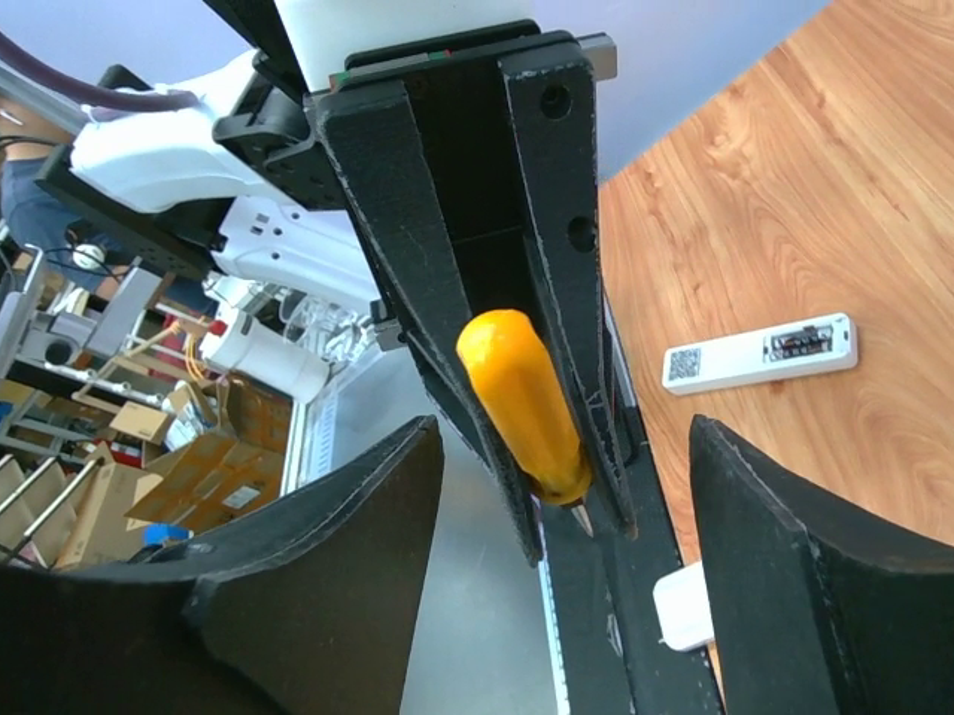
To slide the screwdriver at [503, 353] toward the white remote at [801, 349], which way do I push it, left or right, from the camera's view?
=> right
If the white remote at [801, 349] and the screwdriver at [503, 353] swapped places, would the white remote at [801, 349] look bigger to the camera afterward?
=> yes
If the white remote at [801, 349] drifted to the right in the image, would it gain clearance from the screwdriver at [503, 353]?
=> yes
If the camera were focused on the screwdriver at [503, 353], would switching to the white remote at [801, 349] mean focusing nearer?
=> no
